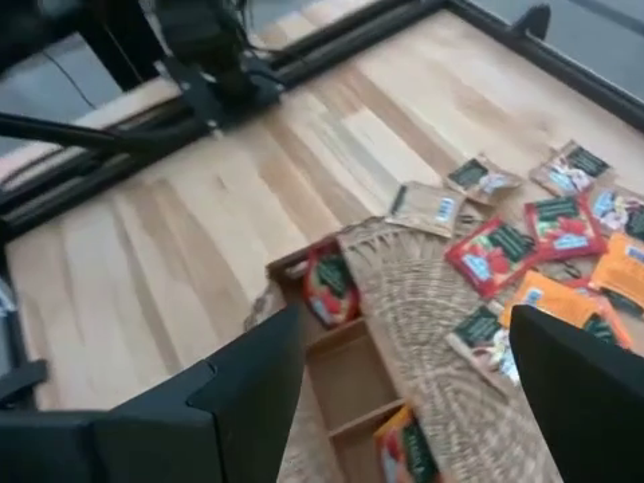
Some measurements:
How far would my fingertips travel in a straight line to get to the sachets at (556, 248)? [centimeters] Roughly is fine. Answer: 38
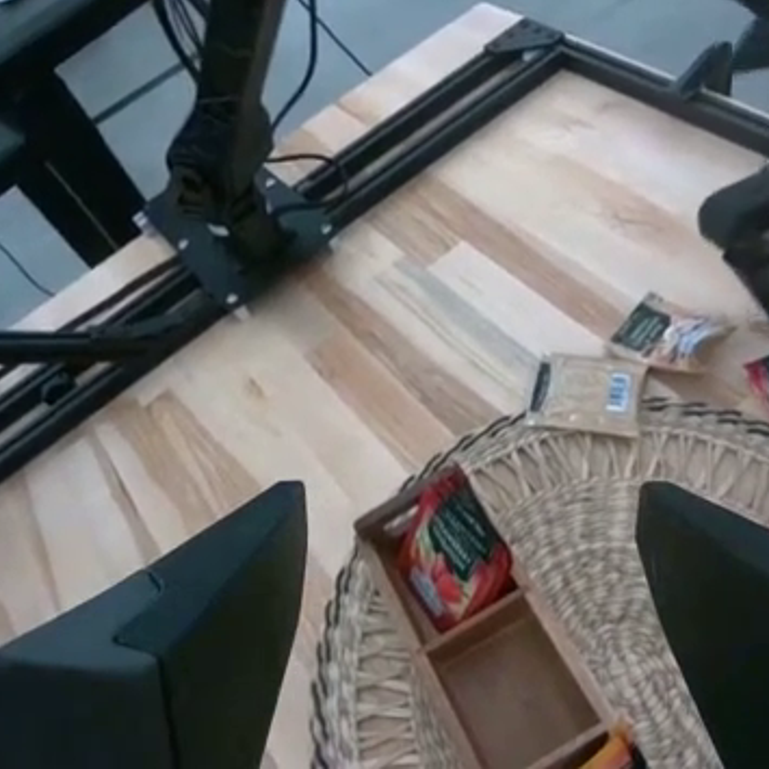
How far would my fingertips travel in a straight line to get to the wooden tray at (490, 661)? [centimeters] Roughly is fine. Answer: 34
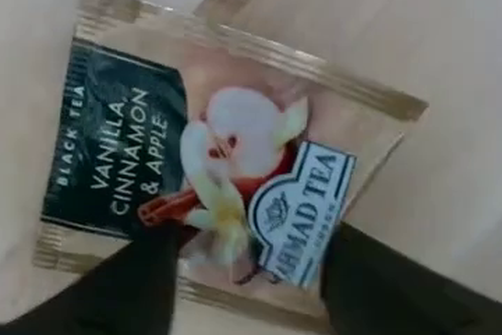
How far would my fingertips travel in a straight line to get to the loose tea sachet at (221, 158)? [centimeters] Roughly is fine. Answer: 4
